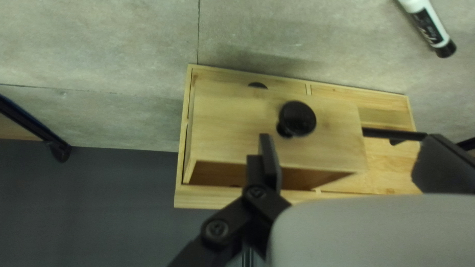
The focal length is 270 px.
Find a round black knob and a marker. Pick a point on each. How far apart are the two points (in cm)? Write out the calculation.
Round black knob: at (297, 120), depth ≈ 21.5 cm
Marker: at (419, 13), depth ≈ 23.6 cm
Difference in the image plane ≈ 14.8 cm
Depth difference = 23.6 - 21.5 = 2.1 cm
Straight-line distance = sqrt(difference in the image plane^2 + depth difference^2) = sqrt(14.8^2 + 2.1^2) = 14.9 cm
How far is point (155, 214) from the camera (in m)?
0.680
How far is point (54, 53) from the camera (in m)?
0.326
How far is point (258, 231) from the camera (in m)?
0.106
